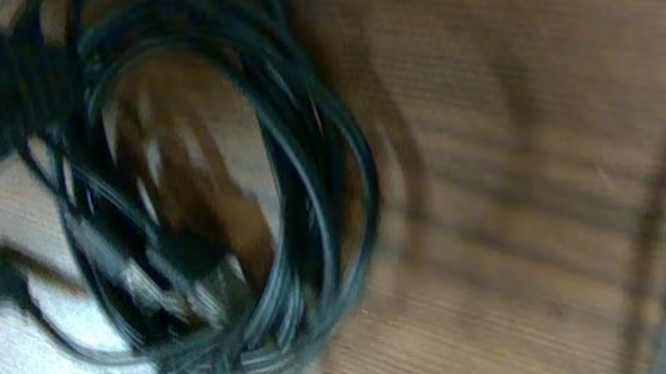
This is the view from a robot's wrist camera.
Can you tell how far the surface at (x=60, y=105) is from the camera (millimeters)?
149
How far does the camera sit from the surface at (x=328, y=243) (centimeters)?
13.7
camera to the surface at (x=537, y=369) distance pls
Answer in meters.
0.124
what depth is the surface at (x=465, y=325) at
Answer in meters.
0.130
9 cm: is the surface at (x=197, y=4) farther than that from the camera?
Yes.
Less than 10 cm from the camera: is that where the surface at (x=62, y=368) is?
No.
